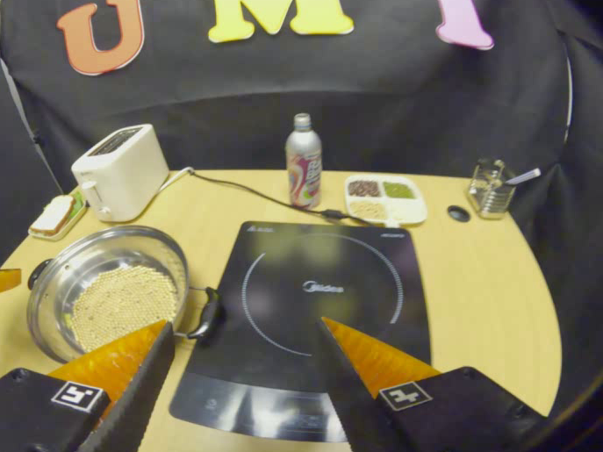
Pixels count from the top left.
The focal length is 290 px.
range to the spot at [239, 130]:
71 centimetres
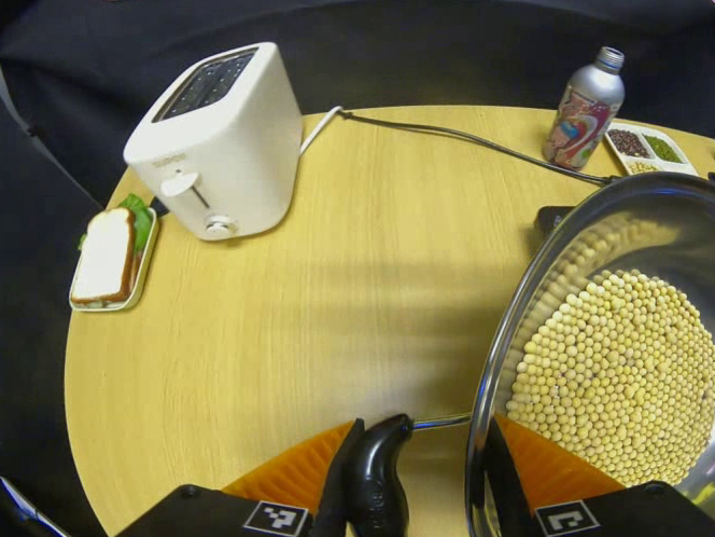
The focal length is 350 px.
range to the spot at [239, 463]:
26 centimetres
